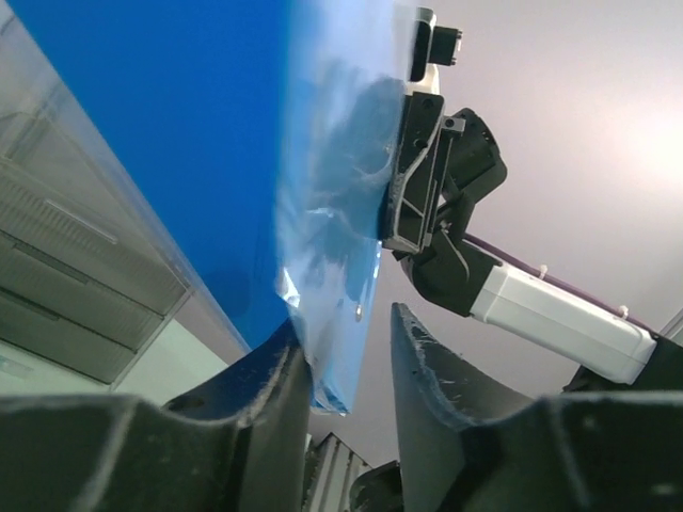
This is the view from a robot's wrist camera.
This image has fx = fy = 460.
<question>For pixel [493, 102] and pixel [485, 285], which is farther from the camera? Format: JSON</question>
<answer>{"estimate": "pixel [493, 102]"}</answer>
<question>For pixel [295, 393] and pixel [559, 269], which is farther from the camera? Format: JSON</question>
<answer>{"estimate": "pixel [559, 269]"}</answer>
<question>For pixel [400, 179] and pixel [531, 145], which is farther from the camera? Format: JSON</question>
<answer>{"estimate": "pixel [531, 145]"}</answer>
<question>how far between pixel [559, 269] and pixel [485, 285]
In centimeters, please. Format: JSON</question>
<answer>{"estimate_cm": 39.2}</answer>
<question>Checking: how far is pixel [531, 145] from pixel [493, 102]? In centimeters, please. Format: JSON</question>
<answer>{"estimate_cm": 8.9}</answer>
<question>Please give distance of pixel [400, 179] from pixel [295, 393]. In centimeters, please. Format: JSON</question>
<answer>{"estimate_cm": 17.5}</answer>
